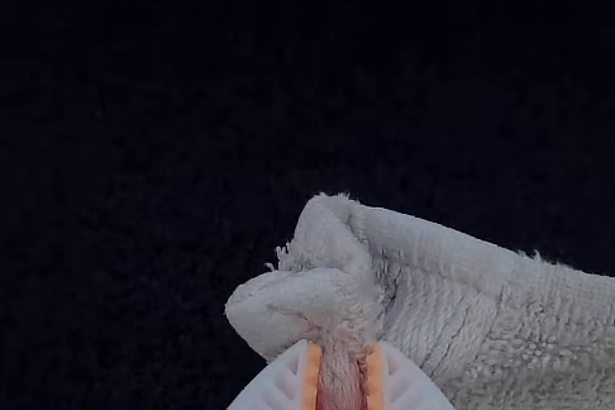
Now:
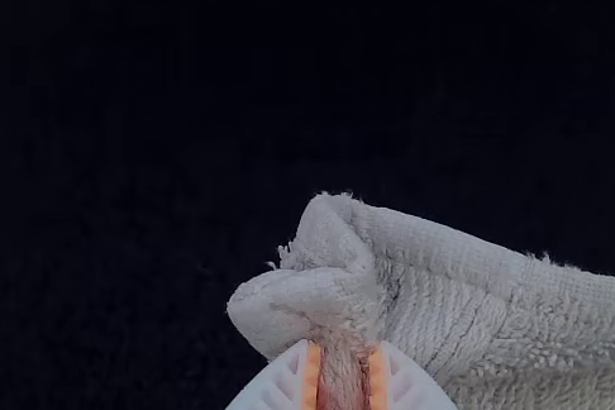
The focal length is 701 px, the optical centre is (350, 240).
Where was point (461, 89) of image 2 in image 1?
[487, 63]
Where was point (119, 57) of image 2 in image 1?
[88, 30]
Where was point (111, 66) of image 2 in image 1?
[79, 41]
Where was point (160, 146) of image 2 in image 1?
[131, 141]
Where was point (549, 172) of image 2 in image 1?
[588, 170]
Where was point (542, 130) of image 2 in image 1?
[580, 116]
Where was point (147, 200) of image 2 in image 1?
[116, 210]
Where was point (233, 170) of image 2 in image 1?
[215, 170]
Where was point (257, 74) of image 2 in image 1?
[246, 46]
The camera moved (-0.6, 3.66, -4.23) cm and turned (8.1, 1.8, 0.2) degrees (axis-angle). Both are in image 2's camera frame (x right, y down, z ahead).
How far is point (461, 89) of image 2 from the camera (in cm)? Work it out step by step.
In image 1: (487, 63)
Lens distortion: too large to triangulate
Depth ≈ 30.2 cm
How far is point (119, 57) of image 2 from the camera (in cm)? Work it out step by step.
In image 1: (88, 30)
Lens distortion: too large to triangulate
Depth ≈ 29.8 cm
